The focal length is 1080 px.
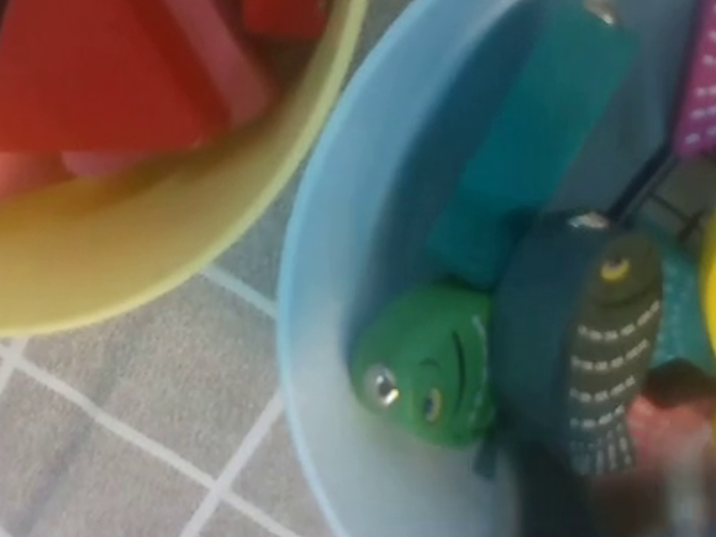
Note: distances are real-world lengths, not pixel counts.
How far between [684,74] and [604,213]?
0.078 feet

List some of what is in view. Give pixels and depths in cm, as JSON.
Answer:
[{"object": "bowl", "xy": [350, 234], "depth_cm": 15.3}]

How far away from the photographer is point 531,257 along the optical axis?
0.499 feet

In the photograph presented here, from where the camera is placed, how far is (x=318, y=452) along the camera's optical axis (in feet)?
0.496

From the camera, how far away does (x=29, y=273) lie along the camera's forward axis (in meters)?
0.157

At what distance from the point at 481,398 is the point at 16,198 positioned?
79 mm

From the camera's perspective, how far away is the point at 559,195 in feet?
0.531

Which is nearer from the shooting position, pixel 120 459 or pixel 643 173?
pixel 643 173

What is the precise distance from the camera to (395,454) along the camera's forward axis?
16.4 centimetres

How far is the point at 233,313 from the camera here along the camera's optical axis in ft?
0.643

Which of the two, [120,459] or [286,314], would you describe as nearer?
[286,314]

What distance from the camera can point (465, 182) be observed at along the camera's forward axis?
0.154m

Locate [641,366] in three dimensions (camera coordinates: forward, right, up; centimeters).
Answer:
(15.8, 4.0, -1.4)

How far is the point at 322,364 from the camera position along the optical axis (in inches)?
6.03

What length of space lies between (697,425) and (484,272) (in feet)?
0.135

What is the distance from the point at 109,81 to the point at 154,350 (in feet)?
0.239

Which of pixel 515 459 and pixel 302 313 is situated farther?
pixel 302 313

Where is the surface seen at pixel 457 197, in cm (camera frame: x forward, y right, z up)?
(15.4, 1.4, 1.0)
